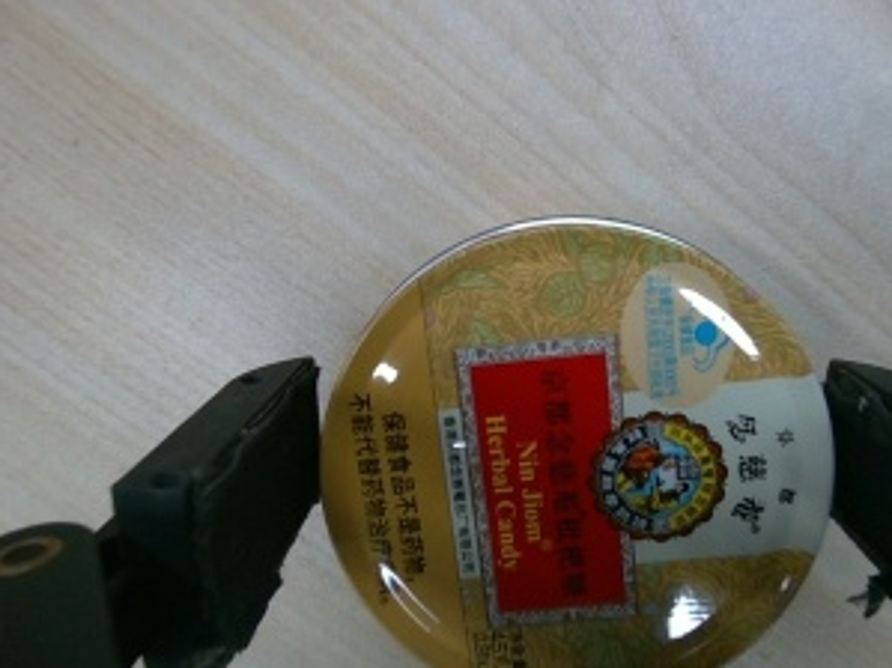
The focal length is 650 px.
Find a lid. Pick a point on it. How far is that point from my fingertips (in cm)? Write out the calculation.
Where the fingertips would meet: at (560, 388), depth: about 11.2 cm
Lid: at (577, 454), depth: about 8.4 cm
Ahead = object depth - fingertip depth = 8.4 - 11.2 = -2.8 cm
Right of the fingertips: about 0.0 cm
Down from the fingertips: about 0.7 cm
Total distance = sqrt(ahead^2 + right^2 + down^2) = sqrt((-2.8)^2 + 0.0^2 + 0.7^2) = 2.9 cm
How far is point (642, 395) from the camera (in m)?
0.075
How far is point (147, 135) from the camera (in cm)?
10.4
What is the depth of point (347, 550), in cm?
7.7
